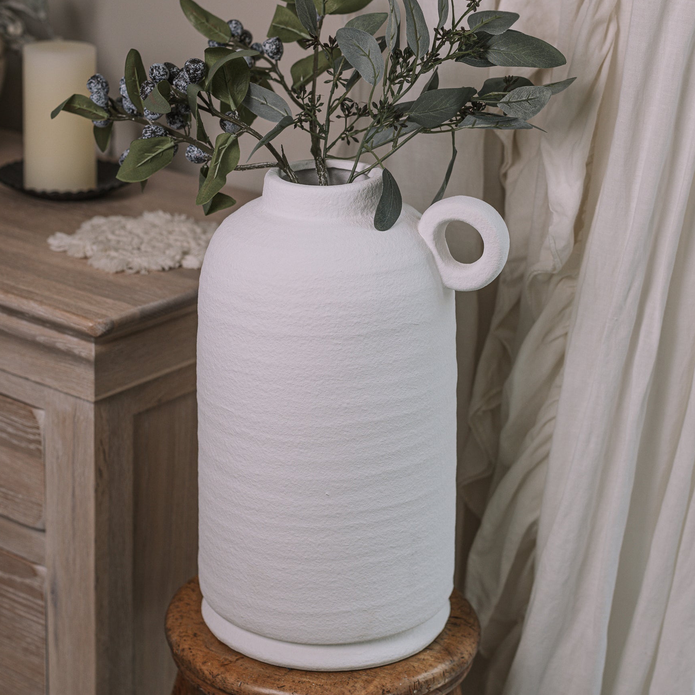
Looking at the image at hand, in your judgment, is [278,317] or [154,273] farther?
[154,273]

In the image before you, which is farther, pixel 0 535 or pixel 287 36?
pixel 0 535

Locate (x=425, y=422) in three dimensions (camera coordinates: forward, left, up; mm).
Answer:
(702, -60, -57)

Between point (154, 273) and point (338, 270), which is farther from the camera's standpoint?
point (154, 273)

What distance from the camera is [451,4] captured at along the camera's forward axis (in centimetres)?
71

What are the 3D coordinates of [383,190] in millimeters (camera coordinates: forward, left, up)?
(672, -26, 115)

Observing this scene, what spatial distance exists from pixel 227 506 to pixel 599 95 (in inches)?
18.5

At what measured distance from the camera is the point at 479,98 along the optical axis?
0.71m

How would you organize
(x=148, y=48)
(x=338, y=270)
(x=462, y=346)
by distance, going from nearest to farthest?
(x=338, y=270)
(x=462, y=346)
(x=148, y=48)

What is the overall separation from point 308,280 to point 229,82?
0.56 feet

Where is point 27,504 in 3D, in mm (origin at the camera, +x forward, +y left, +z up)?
(1014, 352, -173)

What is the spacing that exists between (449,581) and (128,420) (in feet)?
1.28

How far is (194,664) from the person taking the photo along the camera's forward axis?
751mm

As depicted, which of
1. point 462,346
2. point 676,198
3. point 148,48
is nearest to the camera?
point 676,198

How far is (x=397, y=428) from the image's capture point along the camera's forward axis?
0.69 metres

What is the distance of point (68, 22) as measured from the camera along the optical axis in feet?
4.66

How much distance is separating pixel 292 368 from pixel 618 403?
0.34 meters

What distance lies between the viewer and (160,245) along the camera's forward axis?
104 cm

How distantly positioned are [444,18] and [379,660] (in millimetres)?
497

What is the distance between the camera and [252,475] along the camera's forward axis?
70cm

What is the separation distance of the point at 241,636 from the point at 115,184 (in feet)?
2.25

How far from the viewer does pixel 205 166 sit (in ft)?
2.35

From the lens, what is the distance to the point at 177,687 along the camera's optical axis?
0.84m
